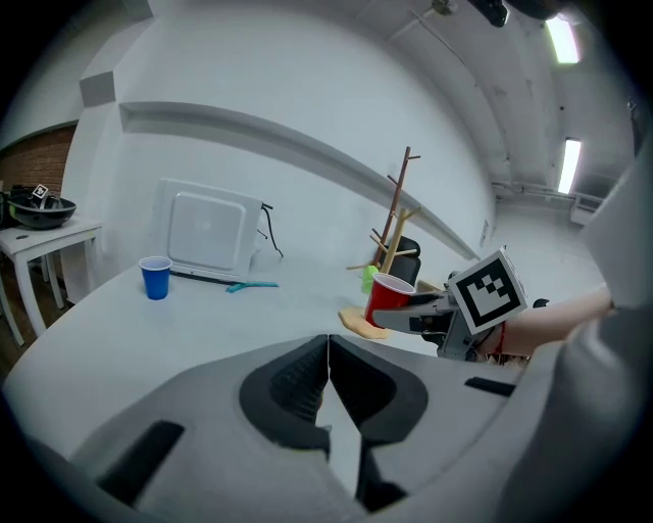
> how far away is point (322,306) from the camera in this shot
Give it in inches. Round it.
18
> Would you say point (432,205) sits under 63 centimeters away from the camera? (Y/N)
N
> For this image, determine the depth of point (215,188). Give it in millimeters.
316
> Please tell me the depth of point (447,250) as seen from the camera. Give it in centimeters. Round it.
190
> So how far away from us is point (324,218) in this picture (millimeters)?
1088
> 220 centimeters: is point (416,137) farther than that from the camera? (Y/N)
N
